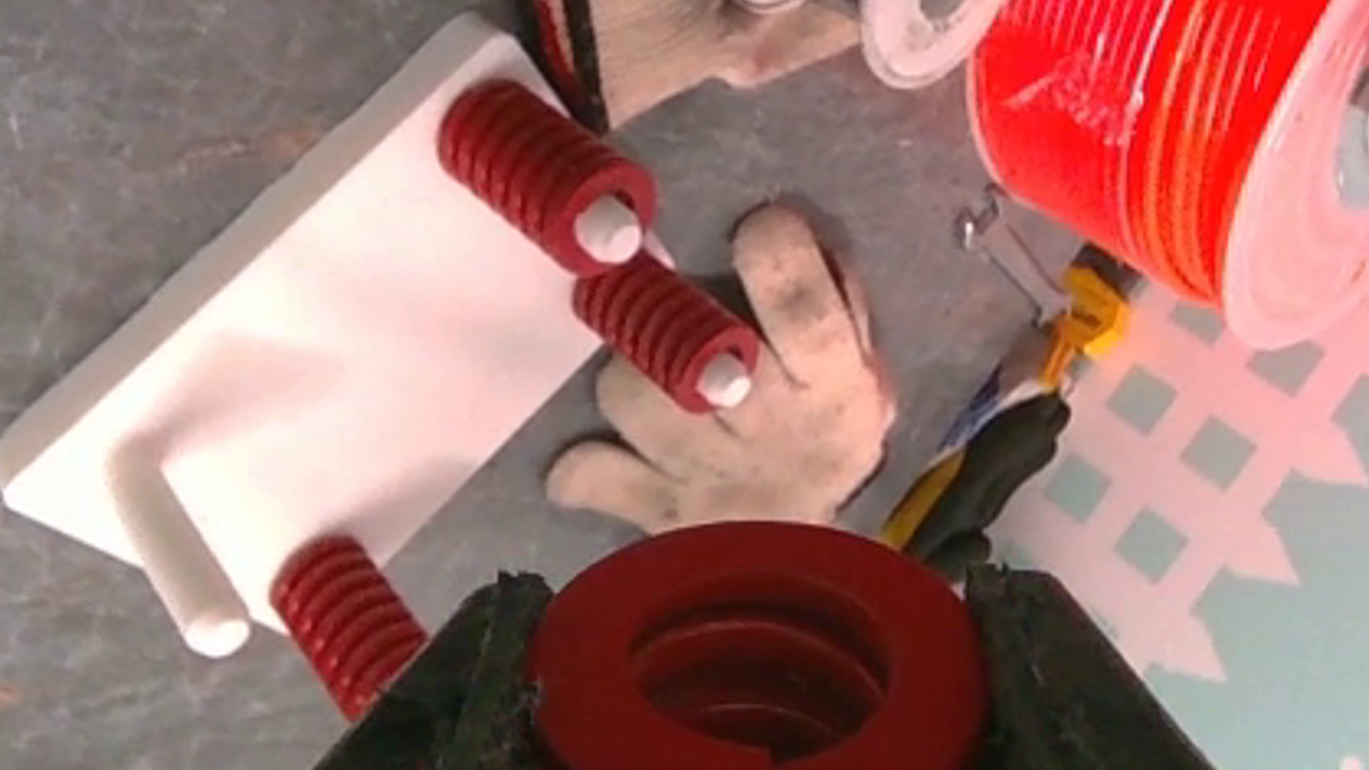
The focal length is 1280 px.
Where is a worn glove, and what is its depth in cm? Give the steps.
Position in the image: (781, 457)
Endpoints: (642, 526), (859, 294)
Apparent span = √((859 − 642)² + (526 − 294)²) = 318 px
Actual span ≈ 11.4 cm
Distance = focal length × actual span ÷ apparent span = 1280 × 11.4 ÷ 318 = 45.9 cm
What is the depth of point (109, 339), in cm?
29.8
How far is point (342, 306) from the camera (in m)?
0.32
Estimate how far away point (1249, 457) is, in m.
0.67
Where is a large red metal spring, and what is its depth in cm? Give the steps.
Position in the image: (535, 168)
Endpoints: (511, 223), (581, 129)
Apparent span = √((581 − 511)² + (223 − 129)²) = 117 px
Actual span ≈ 2.8 cm
Distance = focal length × actual span ÷ apparent span = 1280 × 2.8 ÷ 117 = 30.6 cm
